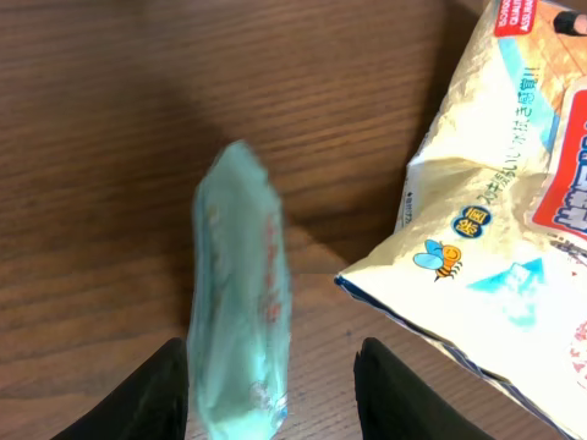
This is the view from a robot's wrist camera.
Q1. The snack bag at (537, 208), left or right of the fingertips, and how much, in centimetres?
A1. 11.5 centimetres right

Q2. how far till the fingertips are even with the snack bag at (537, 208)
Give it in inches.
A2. 3.3 inches

